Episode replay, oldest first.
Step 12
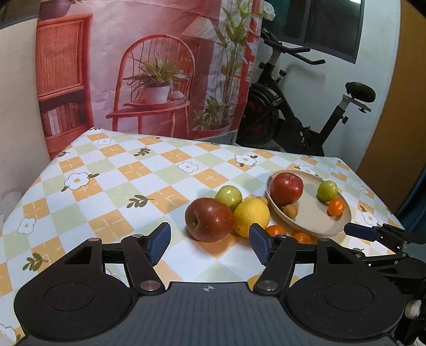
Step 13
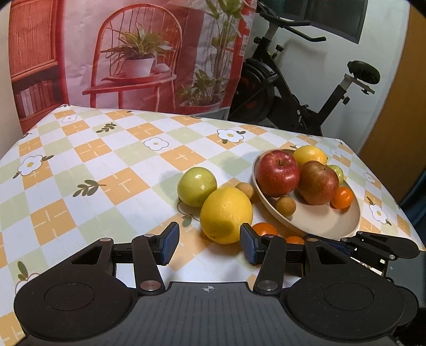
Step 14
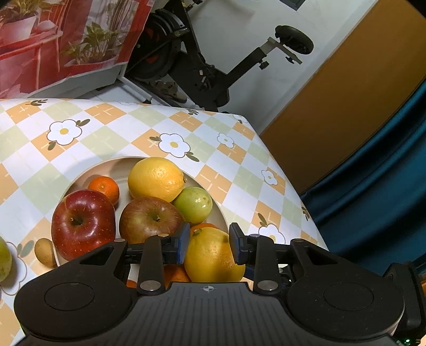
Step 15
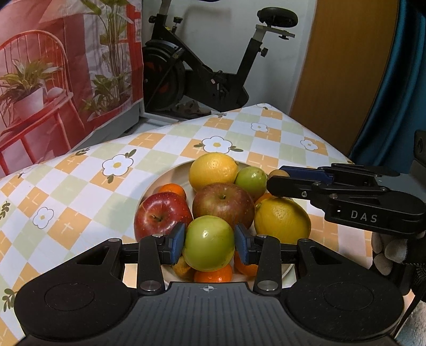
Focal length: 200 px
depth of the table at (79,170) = 12 inches.
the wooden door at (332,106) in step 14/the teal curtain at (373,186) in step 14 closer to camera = The teal curtain.
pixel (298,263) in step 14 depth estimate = 3 inches.
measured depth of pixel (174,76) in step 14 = 42 inches.
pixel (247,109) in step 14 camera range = 50 inches.
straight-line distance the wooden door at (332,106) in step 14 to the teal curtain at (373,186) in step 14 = 12 inches.
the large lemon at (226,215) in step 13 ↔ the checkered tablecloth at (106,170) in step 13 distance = 7 inches.
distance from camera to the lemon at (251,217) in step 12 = 10 inches.
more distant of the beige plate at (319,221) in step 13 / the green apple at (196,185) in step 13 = The beige plate.
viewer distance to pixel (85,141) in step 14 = 9 inches.
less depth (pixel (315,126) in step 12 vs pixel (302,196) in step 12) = Pixel (302,196) in step 12.
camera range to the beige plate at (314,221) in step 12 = 13 inches.
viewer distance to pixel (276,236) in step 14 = 12 inches.
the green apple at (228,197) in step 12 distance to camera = 12 inches.
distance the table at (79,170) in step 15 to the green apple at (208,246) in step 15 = 11 inches.
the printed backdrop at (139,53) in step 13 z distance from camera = 26 inches.
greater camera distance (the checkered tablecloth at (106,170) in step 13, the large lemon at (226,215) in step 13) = The checkered tablecloth.
